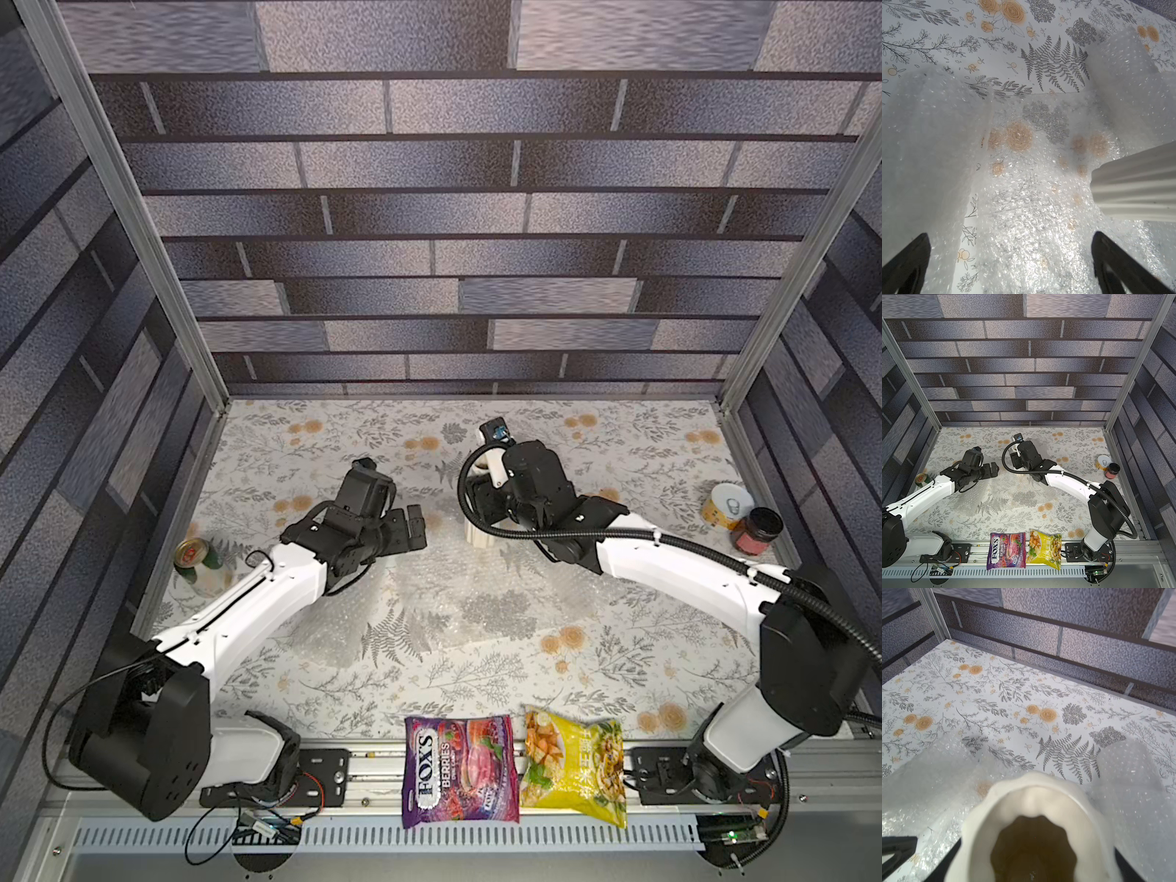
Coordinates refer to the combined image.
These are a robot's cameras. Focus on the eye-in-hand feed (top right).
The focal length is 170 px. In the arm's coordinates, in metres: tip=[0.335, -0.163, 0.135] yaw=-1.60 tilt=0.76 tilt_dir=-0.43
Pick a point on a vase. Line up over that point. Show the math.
Vase: at (1168, 182)
Spot straight below the gripper: (976, 210)
Gap right in the image ≈ 0.124 m
Gap up in the image ≈ 0.029 m
Image right, in the arm's axes = (cos(yaw), sin(yaw)) = (cos(-1.60), sin(-1.60)) = (-0.029, -1.000)
Image up, in the arm's axes = (-sin(yaw), cos(yaw)) = (1.000, -0.029)
Move = gap right × image right + gap up × image up = 0.124 × (-0.029, -1.000) + 0.029 × (1.000, -0.029) = (0.025, -0.125) m
Target = tip + move = (0.335, -0.163) + (0.025, -0.125) = (0.360, -0.288) m
Length of the move = √(0.025² + (-0.125)²) = 0.127 m
Lined up before the move (within 0.02 m)? 0.127 ≥ 0.02, so no
